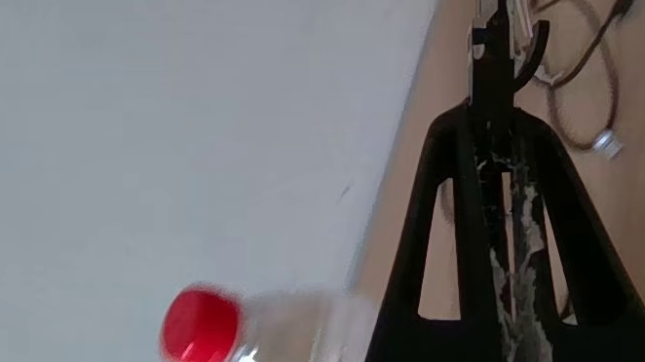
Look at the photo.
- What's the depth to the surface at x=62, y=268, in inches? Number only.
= 16.7
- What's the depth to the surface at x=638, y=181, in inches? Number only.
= 14.2
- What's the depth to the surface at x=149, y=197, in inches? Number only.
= 17.8
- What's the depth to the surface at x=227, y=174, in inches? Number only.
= 18.9
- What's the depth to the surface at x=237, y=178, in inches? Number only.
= 19.0
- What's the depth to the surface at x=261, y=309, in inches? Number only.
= 11.9
